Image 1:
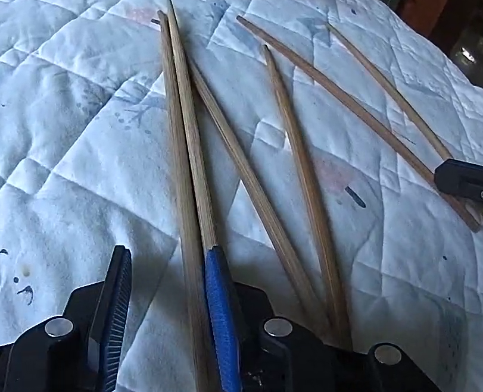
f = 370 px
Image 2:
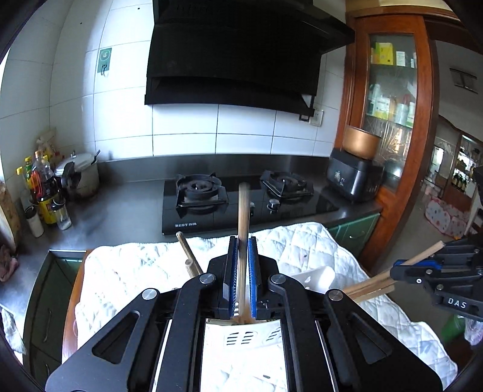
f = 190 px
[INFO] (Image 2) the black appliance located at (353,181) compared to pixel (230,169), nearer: The black appliance located at (353,181)
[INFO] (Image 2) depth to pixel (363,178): 792 mm
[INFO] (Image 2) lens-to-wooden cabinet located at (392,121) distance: 792 mm
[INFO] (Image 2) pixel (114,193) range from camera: 709 mm
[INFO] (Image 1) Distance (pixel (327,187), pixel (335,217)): 18 mm
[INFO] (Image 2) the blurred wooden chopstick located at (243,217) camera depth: 113 mm
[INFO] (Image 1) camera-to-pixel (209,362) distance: 118 mm
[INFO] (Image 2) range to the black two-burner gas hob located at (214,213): 672 mm
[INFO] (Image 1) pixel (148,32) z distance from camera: 230 mm
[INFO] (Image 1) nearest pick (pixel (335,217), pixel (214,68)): Pixel (335,217)
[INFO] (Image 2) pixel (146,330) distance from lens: 46 mm
